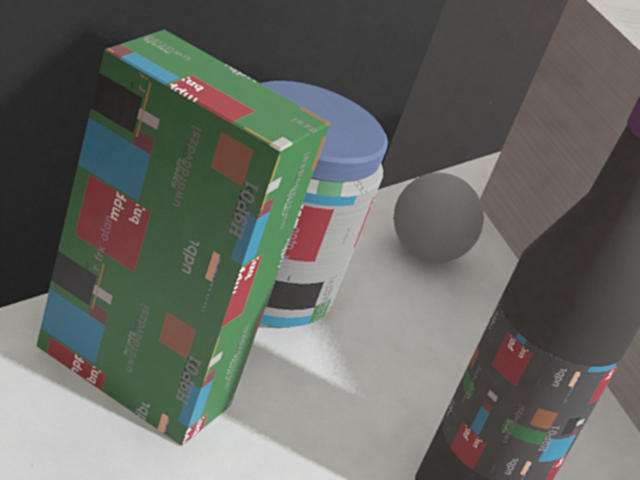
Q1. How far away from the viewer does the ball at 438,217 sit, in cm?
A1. about 73.7 cm

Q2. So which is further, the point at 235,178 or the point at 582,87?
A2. the point at 582,87

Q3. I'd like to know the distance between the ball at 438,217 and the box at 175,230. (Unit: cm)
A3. about 25.5 cm

